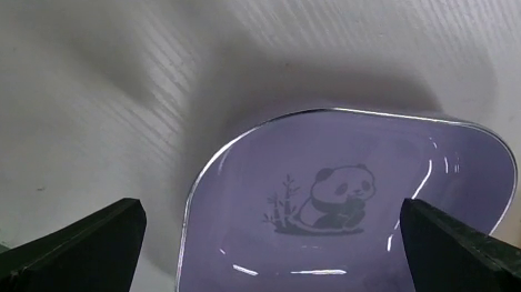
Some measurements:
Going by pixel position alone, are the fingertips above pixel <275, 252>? yes
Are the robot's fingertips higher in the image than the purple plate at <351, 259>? yes
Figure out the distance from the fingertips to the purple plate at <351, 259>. 12 centimeters
